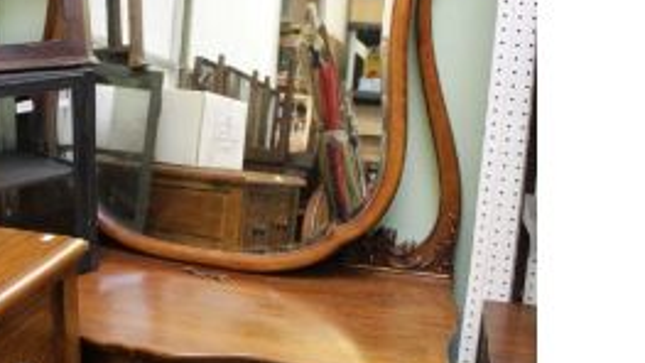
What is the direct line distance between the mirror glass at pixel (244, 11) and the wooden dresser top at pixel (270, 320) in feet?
2.3ft
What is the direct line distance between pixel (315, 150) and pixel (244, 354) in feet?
1.7ft
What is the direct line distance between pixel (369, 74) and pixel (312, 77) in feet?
0.4ft
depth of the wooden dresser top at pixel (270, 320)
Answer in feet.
5.3ft
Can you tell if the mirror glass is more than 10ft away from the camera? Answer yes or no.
no
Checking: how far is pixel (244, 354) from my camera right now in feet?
4.9ft
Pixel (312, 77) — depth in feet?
5.7ft
